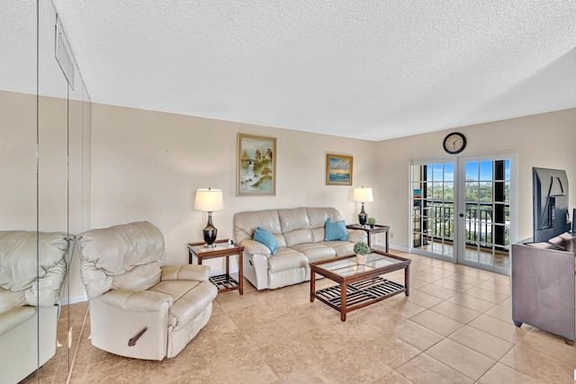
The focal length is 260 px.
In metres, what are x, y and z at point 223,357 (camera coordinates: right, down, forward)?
(-0.53, 1.35, 2.13)

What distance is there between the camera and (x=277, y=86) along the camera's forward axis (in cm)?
273

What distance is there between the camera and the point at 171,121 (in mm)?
3615

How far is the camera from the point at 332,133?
508 centimetres

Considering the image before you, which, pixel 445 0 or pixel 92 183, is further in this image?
pixel 92 183

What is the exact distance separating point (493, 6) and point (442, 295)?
3.10 m

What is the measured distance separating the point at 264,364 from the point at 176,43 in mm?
2526

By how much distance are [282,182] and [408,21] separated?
319 centimetres

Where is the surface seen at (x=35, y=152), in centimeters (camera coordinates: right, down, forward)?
(-126, -20, 130)

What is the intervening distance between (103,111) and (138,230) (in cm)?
166

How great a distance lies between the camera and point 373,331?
8.24 feet

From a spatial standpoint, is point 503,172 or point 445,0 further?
point 503,172

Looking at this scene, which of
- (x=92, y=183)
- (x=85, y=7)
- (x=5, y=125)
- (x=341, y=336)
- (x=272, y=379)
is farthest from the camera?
(x=92, y=183)

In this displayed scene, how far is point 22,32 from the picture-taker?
4.10ft

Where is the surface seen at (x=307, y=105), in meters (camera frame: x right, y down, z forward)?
(0.25, -1.11, 3.35)

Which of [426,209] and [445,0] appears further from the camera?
[426,209]

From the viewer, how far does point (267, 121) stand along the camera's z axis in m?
4.14

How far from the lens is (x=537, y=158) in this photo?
12.2 feet

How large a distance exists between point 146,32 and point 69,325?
7.32 ft

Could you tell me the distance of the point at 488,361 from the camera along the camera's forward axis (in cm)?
208

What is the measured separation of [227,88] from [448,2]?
2.02 m

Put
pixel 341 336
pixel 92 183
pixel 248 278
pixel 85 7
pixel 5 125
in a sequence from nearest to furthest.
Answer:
pixel 5 125, pixel 85 7, pixel 341 336, pixel 92 183, pixel 248 278

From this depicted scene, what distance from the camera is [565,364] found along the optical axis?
2047mm
